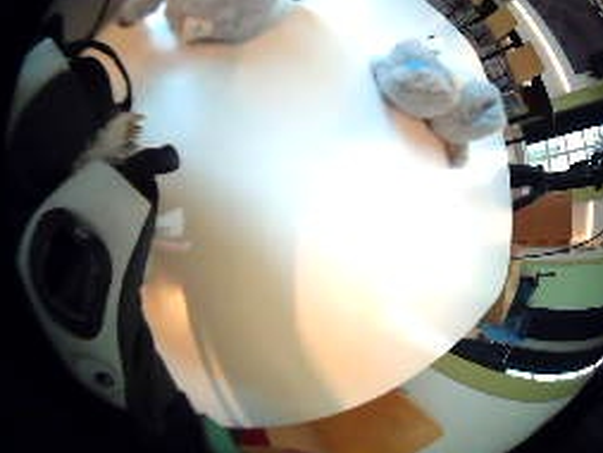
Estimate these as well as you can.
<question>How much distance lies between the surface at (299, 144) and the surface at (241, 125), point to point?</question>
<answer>0.039 metres</answer>
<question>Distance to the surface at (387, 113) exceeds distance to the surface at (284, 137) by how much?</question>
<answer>0.021 metres</answer>
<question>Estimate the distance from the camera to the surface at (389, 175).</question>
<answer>0.135 metres</answer>
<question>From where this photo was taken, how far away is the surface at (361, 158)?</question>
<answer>0.124 metres</answer>
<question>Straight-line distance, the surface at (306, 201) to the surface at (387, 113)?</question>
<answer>0.111 metres</answer>
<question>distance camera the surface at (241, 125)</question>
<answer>0.098 metres</answer>
